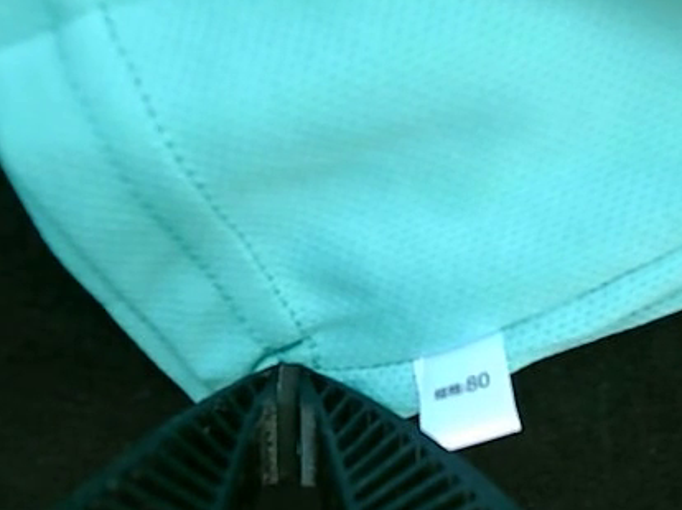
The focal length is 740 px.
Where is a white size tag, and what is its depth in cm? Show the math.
Position in the image: (467, 392)
Opposite edges: (418, 404), (510, 385)
Span in the image = √((510 - 418)² + (404 - 385)²) = 94 px
Real span ≈ 1.7 cm
Depth = focal length × real span / span in the image = 740 × 1.7 / 94 = 13.4 cm
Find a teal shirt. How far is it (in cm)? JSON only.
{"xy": [468, 142], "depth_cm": 12.6}
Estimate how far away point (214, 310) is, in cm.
12.9
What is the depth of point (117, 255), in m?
0.124
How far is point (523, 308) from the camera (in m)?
0.133
